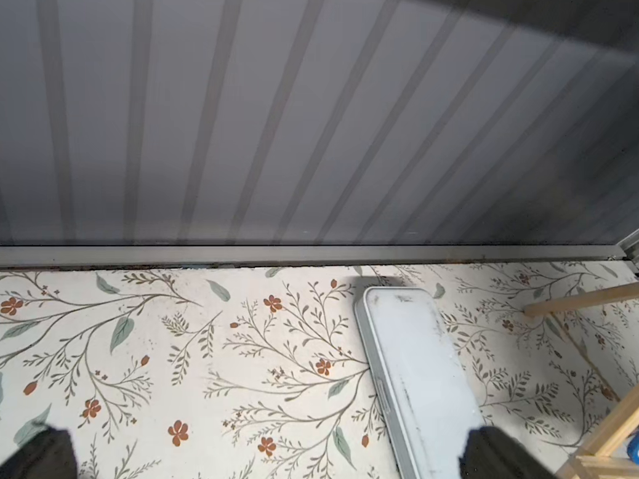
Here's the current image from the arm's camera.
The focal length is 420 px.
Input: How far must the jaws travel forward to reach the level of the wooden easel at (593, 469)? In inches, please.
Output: about 5.5 in
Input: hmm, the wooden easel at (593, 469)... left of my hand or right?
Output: right
